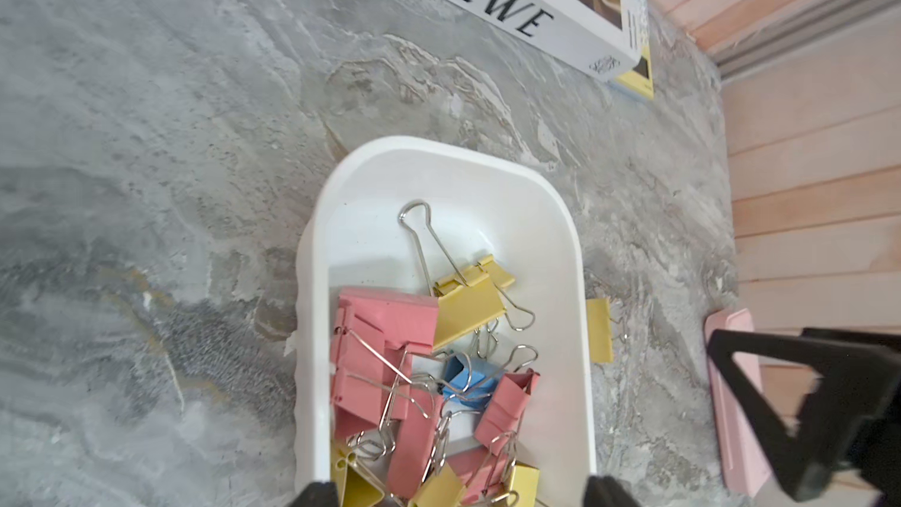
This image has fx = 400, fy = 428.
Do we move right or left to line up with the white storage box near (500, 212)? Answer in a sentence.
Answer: To grasp the white storage box near (500, 212), the jaws have to slide right.
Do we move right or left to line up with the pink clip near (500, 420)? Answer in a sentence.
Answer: To grasp the pink clip near (500, 420), the jaws have to slide right.
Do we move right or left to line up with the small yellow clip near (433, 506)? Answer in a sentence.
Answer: To grasp the small yellow clip near (433, 506), the jaws have to slide left.
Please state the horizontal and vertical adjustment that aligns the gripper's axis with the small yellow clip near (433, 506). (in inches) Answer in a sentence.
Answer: Aligning the claw with the small yellow clip near (433, 506) in the tool frame takes 0.5 in to the left and 3.7 in down.
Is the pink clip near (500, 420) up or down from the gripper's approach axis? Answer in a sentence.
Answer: For pointing at the pink clip near (500, 420), the required vertical shift in the gripper frame is down.
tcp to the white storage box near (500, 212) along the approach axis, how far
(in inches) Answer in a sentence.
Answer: Ignoring sideways offset, the white storage box near (500, 212) is ahead of the fingertips along the approach axis by 6.7 in.
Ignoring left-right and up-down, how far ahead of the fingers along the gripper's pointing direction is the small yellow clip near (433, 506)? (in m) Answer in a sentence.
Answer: The forward offset of the small yellow clip near (433, 506) from the gripper's fingertips along the gripper's axis is 0.061 m.
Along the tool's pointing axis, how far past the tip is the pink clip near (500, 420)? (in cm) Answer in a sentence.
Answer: The approach-axis offset between the TCP and the pink clip near (500, 420) is 11.3 cm.
